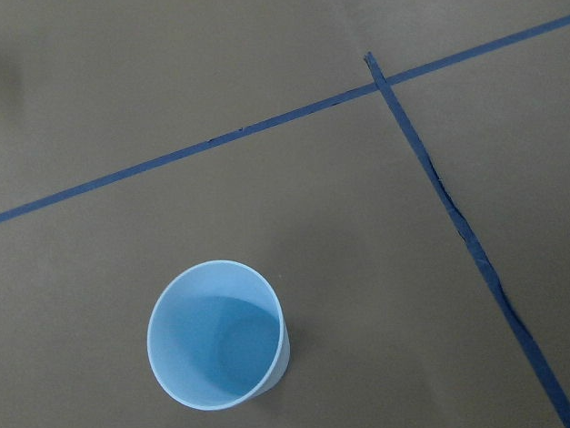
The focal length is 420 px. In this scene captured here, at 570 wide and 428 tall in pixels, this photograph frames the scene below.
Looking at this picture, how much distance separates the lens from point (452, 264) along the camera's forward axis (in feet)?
0.995

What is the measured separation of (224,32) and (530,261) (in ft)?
1.178

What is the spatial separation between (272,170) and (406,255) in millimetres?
132

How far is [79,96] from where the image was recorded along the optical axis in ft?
1.447

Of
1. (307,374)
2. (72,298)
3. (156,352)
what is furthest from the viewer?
(72,298)

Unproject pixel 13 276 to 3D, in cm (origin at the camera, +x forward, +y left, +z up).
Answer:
(36.1, 23.3, -5.3)

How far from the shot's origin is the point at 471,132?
0.347 meters

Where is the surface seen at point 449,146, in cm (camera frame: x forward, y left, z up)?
(34.5, -13.4, 5.5)

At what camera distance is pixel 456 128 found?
0.350 meters

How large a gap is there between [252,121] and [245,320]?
0.183 metres

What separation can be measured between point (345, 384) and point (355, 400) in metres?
0.012

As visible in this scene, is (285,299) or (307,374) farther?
(285,299)

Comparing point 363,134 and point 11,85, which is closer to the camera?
point 363,134

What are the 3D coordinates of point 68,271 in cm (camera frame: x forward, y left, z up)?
(35.4, 18.1, -4.8)

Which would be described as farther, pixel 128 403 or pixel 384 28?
pixel 384 28

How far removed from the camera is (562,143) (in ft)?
1.080

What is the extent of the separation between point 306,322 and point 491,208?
0.162 metres

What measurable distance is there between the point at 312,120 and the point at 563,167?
0.662 ft

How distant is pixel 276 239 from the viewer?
1.098 feet

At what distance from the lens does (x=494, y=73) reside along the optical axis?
36.8 centimetres

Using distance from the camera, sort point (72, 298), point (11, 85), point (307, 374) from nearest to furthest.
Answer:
point (307, 374)
point (72, 298)
point (11, 85)

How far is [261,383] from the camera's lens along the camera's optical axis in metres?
0.209

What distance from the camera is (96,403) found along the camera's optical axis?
304mm
